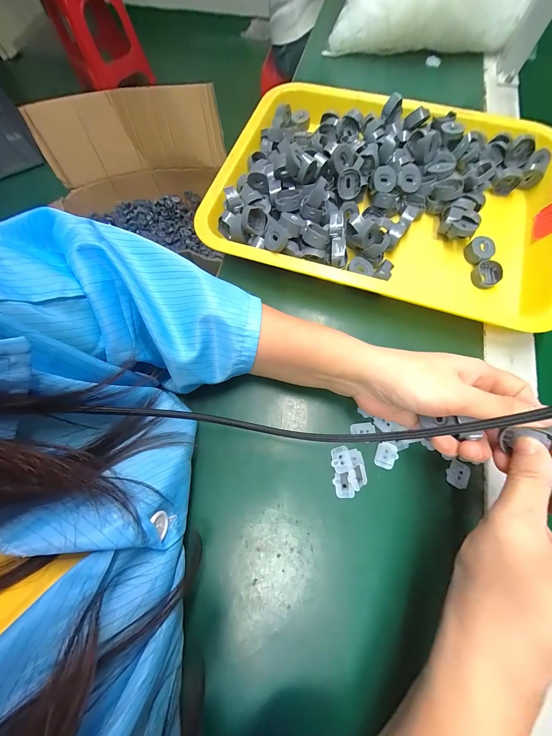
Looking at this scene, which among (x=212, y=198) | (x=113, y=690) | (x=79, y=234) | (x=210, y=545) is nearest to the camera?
(x=113, y=690)

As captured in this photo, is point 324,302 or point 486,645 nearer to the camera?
point 486,645

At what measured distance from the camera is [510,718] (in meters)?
0.115

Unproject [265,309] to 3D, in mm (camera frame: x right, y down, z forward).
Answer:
(-9, -51, 223)

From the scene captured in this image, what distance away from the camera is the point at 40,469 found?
0.133m

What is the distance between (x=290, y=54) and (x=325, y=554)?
49.09 inches

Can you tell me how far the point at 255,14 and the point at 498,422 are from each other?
260.1cm

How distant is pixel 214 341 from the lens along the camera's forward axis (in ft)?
0.679

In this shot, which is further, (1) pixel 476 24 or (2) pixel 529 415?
(1) pixel 476 24

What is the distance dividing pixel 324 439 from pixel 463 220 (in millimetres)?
286

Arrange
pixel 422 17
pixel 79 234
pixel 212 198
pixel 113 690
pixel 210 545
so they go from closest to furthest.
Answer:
pixel 113 690 → pixel 79 234 → pixel 210 545 → pixel 212 198 → pixel 422 17

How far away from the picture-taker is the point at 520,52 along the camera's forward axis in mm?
379

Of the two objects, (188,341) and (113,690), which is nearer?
(113,690)

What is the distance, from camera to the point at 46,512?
0.149 metres

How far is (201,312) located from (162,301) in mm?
35

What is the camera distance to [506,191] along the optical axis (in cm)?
31.8

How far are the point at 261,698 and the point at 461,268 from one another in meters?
0.420

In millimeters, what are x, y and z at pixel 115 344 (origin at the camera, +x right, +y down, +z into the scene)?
(-115, -17, 185)

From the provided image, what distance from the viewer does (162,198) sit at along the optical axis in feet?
3.298

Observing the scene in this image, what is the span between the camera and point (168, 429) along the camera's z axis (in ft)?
0.682

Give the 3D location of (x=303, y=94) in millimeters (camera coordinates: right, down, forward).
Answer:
(37, -373, 351)

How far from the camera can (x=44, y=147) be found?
0.889 metres

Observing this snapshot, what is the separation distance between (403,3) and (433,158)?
0.291 m
